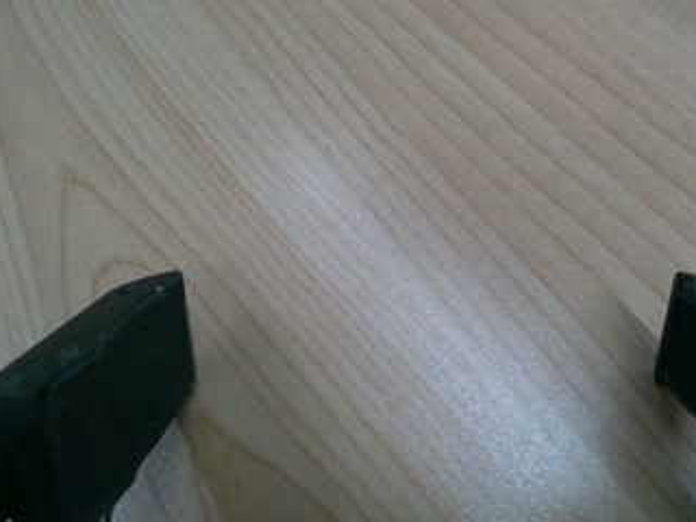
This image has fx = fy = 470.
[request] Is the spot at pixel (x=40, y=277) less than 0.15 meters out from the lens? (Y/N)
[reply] Y
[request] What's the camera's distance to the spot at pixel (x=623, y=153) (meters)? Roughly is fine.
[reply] 0.12 meters
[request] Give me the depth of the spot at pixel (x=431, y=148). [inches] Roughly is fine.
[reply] 5 inches
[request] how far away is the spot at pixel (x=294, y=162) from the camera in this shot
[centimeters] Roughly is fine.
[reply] 12 centimeters
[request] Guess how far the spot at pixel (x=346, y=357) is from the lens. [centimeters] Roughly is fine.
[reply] 10 centimeters
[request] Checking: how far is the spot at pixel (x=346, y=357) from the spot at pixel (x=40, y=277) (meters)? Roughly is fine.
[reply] 0.07 meters
